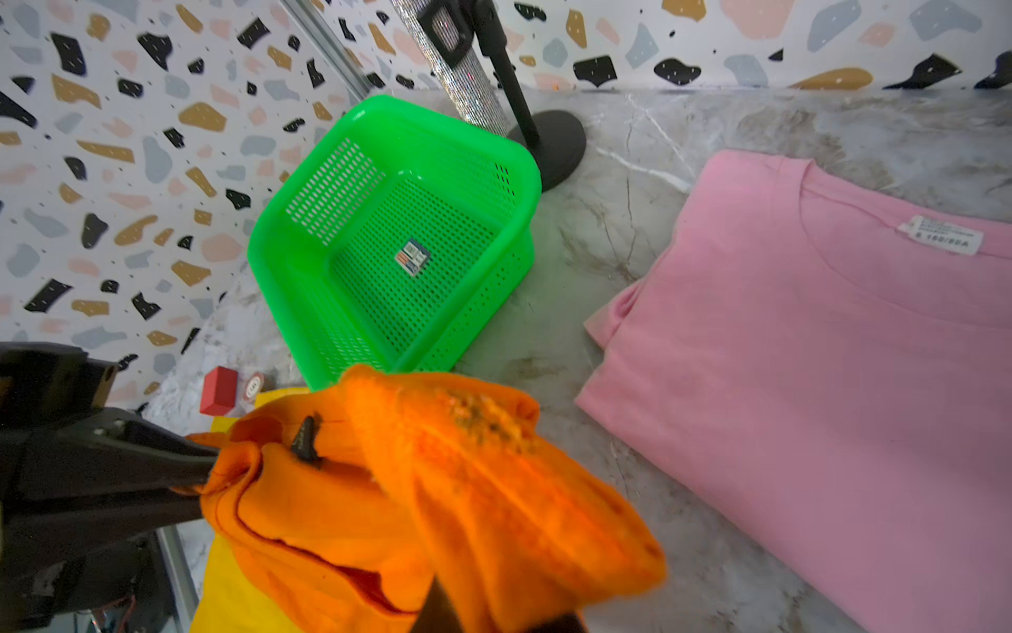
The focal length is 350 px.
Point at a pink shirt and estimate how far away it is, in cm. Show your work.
Pixel: (821, 384)
Edge pixels: (794, 159), (794, 569)
Span in the image = 569 - 159 = 410 px
Real span ≈ 27.5 cm
Distance = focal length * real span / span in the image = 350 * 27.5 / 410 = 23.5 cm
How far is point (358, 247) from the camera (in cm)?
51.6
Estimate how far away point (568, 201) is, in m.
0.386
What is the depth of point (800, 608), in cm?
19.7
